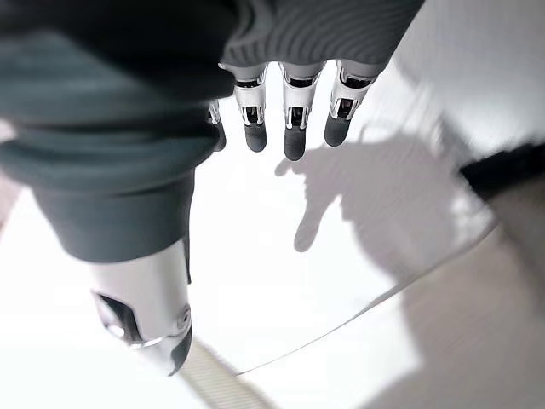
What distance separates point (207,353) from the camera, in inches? 10.0 inches.
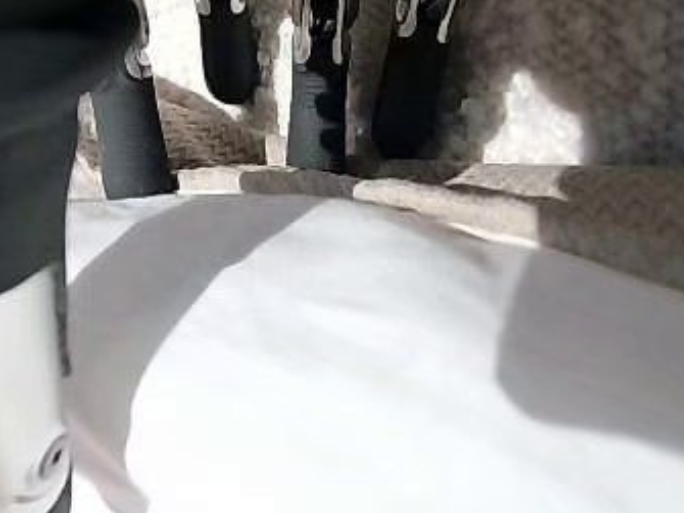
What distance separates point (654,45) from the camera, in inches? 5.5 inches.
